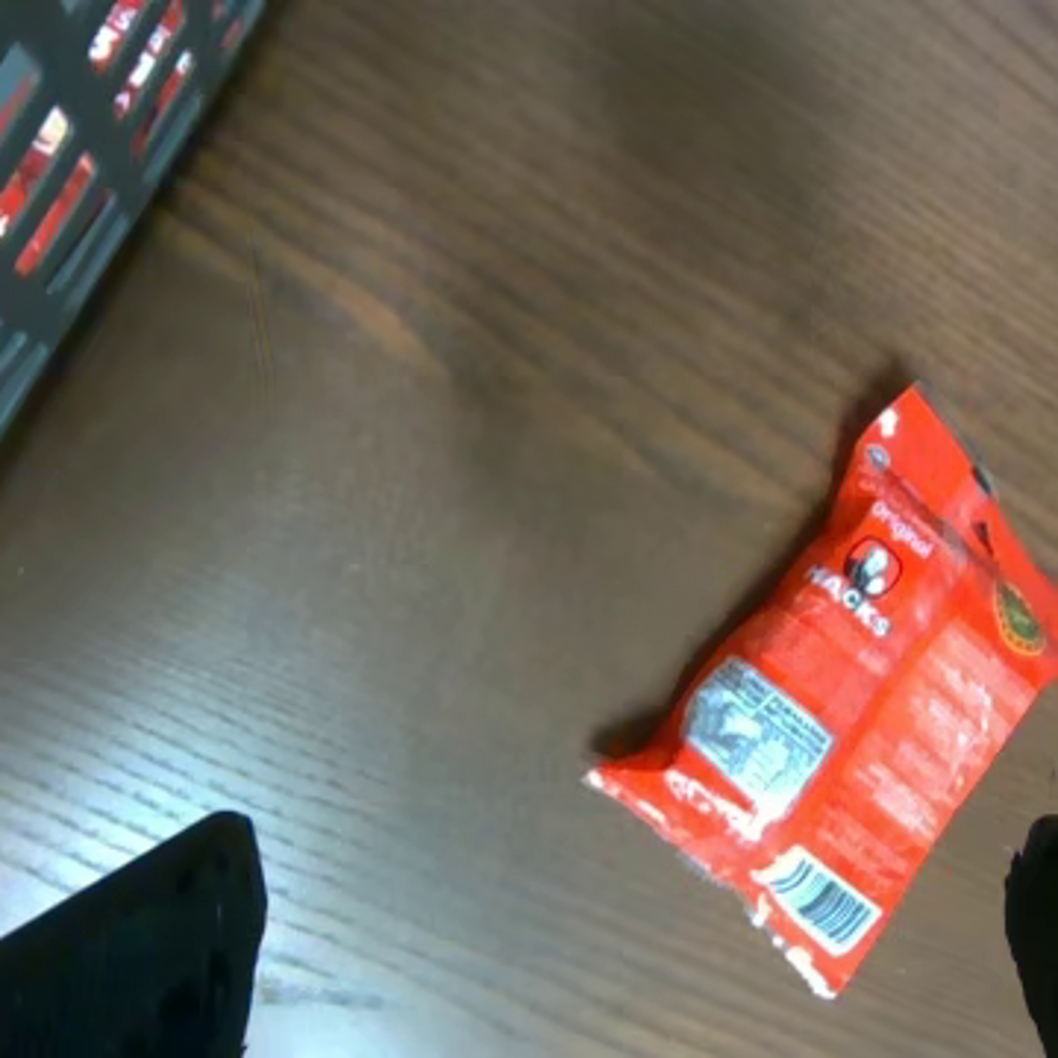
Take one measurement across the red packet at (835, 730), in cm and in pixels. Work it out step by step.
True span ≈ 15.8 cm
Edge pixels: (715, 881), (1004, 522)
Span in the image = √((1004 - 715)² + (881 - 522)²) = 461 px
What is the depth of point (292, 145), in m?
0.289
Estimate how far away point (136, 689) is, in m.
0.276
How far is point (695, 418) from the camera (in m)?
0.319
